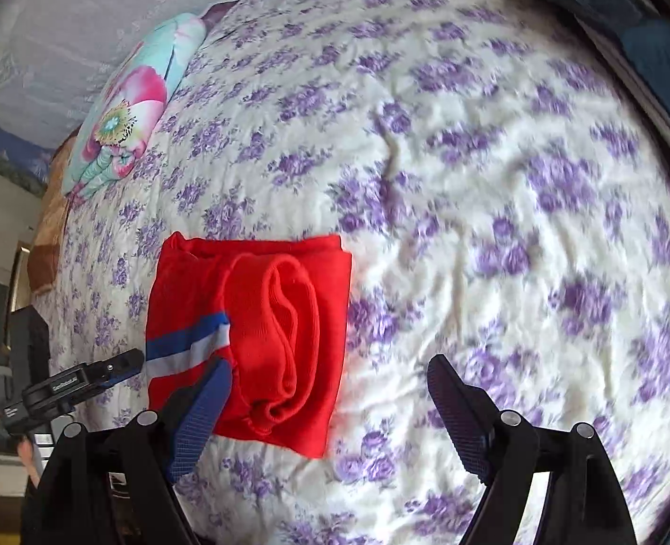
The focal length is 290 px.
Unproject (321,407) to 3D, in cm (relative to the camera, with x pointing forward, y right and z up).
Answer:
(17.8, -0.9, -8.9)

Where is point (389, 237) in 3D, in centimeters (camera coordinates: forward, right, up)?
(21.2, 4.0, 2.6)

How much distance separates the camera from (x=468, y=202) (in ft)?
0.632

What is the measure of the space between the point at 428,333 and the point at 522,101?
22.6 cm

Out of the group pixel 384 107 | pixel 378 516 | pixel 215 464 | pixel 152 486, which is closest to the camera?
pixel 152 486

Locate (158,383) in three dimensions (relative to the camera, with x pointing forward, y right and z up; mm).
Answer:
(235, -174, -109)

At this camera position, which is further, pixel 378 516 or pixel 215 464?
pixel 215 464

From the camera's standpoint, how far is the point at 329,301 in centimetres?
19.4

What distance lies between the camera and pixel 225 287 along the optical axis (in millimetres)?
193

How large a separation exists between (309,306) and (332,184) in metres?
0.112

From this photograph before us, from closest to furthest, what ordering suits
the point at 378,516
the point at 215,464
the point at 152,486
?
the point at 152,486 → the point at 378,516 → the point at 215,464

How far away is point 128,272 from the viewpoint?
1.147 feet

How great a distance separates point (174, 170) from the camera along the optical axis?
0.373m

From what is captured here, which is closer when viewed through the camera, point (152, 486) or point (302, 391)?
point (152, 486)

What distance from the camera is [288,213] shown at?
25.1cm

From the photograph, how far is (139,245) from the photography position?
1.175 feet

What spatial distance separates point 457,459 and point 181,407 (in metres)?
0.168

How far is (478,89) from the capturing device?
212mm

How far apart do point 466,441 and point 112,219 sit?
57.6 cm

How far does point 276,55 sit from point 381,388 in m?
0.477

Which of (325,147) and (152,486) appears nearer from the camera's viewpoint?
(152,486)

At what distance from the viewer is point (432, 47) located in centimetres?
24.5

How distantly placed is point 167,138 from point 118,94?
0.181 metres
